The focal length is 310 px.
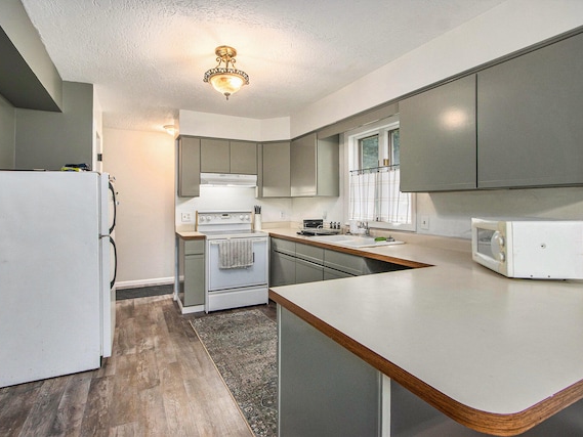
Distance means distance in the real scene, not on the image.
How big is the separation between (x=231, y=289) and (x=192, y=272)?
475mm

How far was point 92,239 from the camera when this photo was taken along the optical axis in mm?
2229

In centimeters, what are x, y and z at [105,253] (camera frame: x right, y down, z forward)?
(-142, 27, 233)

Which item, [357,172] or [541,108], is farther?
[357,172]

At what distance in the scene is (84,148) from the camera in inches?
111

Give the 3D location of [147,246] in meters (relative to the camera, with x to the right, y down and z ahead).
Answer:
(-2.19, 0.42, 4.67)

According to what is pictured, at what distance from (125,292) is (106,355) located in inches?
84.3

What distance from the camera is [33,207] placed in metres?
2.08

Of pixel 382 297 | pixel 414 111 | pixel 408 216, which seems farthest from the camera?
pixel 408 216

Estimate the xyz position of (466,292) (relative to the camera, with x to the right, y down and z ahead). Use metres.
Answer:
(0.67, 0.28, 1.23)

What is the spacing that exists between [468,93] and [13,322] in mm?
3297

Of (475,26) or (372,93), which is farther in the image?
(372,93)

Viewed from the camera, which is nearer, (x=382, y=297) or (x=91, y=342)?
(x=382, y=297)

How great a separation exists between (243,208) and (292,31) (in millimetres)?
2564

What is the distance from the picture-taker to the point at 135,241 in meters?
4.58

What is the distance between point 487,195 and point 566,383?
1.81 meters

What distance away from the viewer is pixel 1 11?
1446 millimetres

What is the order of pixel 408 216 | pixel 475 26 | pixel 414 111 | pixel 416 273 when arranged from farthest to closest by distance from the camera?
1. pixel 408 216
2. pixel 414 111
3. pixel 475 26
4. pixel 416 273

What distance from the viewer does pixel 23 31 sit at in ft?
5.73

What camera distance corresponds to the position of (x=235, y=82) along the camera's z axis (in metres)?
2.30

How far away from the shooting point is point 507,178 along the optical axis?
1.76 m

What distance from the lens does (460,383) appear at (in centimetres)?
60

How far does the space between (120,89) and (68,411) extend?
2.70 metres
